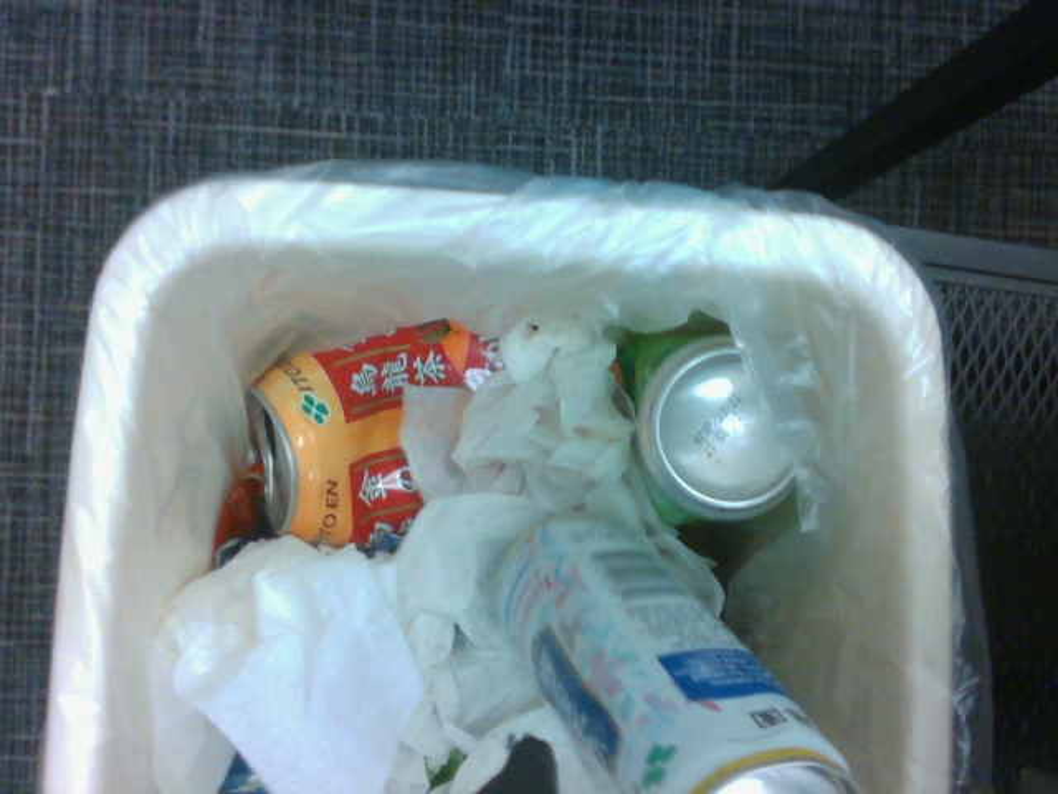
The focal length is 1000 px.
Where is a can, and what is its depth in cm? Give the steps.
Location: (718, 463)
Edges: (664, 358), (740, 519)
Size in the image = √((740 − 664)² + (519 − 358)²) = 178 px
Actual size ≈ 5.7 cm
Depth = focal length × actual size / size in the image = 1000 × 5.7 / 178 = 32.0 cm
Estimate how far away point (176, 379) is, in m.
0.279
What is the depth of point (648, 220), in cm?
26.6
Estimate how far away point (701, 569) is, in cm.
37.3
